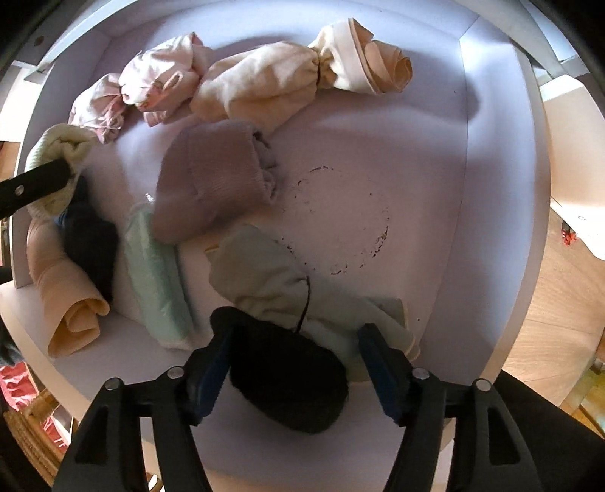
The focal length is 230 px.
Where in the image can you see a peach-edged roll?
[363,64]

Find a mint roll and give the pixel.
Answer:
(159, 276)

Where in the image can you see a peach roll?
[64,295]

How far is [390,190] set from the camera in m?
0.150

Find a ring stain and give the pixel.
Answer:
(352, 220)

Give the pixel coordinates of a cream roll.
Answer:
(265, 91)

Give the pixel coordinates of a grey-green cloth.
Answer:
(265, 269)

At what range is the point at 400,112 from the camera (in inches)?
5.37
